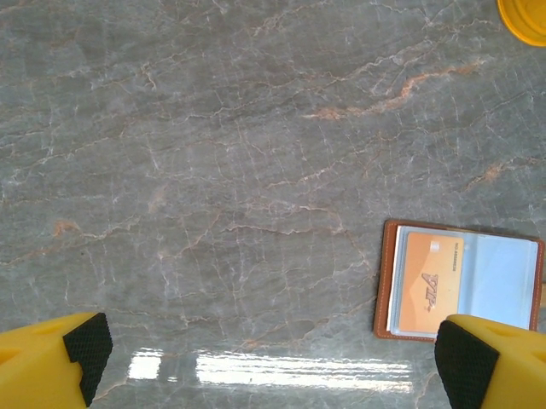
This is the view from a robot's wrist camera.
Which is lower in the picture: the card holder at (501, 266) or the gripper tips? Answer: The gripper tips
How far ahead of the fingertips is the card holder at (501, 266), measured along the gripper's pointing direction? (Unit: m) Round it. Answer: 0.18
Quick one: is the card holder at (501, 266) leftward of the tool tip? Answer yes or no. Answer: No
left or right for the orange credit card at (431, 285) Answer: right
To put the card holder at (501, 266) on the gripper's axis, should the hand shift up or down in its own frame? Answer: down
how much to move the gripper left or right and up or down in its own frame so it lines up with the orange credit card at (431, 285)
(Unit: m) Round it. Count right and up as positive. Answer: [0.14, -0.12]
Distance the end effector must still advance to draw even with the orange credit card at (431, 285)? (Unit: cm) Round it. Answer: 17
